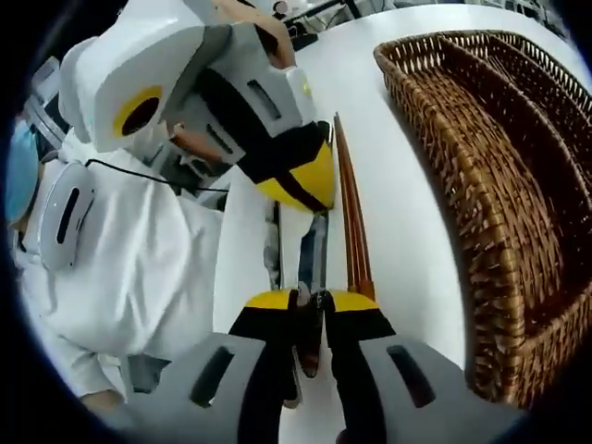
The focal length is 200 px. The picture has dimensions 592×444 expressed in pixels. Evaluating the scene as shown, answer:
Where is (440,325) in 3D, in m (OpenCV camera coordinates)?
(0.076, 0.067, 0.077)

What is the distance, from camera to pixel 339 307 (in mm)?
83

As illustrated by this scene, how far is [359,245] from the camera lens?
0.124m

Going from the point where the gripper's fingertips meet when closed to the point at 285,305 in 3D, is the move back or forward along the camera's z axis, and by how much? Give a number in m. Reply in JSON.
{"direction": "back", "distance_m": 0.040}

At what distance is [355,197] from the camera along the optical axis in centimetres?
14.2

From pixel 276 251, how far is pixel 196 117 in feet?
0.387

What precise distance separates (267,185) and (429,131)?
114 millimetres

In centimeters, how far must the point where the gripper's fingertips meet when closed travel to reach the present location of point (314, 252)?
2.6

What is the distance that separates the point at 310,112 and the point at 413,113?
0.085 metres

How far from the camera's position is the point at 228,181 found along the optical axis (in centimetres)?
45.1

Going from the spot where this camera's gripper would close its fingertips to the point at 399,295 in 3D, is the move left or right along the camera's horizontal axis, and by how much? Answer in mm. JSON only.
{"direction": "right", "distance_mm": 43}

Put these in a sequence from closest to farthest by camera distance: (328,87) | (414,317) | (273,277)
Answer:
(414,317) < (273,277) < (328,87)

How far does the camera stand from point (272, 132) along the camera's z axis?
10.1 cm

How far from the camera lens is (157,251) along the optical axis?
0.699ft

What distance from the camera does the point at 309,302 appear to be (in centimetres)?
12.3

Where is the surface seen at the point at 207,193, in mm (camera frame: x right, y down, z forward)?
(-266, -36, 481)

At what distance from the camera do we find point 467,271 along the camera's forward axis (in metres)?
0.081

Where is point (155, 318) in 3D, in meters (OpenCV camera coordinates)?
(-0.210, 0.155, 0.178)

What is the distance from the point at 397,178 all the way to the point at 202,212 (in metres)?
0.326

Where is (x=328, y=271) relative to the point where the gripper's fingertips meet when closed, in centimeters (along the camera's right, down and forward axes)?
(0.4, -1.2, 0.1)

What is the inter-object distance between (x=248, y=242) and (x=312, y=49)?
482 mm

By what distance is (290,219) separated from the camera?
0.165 meters

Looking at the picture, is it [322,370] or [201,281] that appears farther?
[201,281]

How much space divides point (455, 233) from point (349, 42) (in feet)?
1.412

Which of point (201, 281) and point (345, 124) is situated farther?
point (201, 281)

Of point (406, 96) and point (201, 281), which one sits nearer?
point (406, 96)

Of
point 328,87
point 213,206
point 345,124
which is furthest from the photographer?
point 213,206
